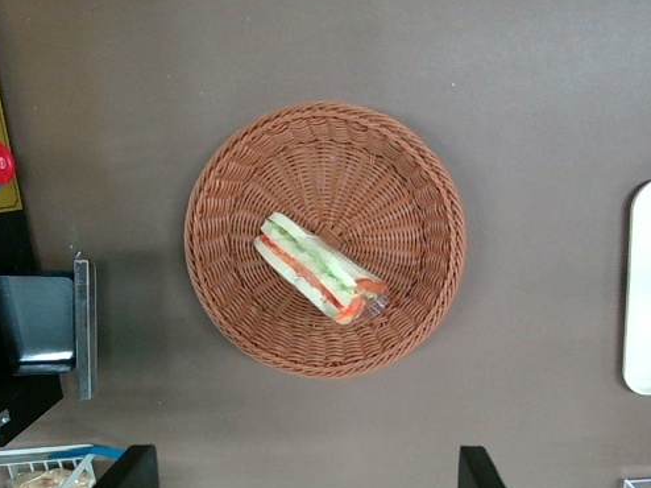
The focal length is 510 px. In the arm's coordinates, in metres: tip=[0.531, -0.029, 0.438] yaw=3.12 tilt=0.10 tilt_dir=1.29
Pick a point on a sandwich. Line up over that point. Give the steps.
Sandwich: at (319, 267)
Where the gripper would land: (346, 239)
Error right in the image ≈ -0.024 m
Error up in the image ≈ -0.014 m
Image right, in the arm's axes = (cos(yaw), sin(yaw)) = (cos(3.12), sin(3.12)) = (-1.000, 0.022)
Image up, in the arm's axes = (-sin(yaw), cos(yaw)) = (-0.022, -1.000)
Move = error right × image right + error up × image up = -0.024 × (-1.000, 0.022) + (-0.014) × (-0.022, -1.000) = (0.024, 0.013) m
Target = tip + move = (0.531, -0.029) + (0.024, 0.013) = (0.555, -0.016) m
Distance to move = √(0.024² + 0.013²) = 0.027 m
Lined up already (within 0.02 m)? 0.027 ≥ 0.02, so no
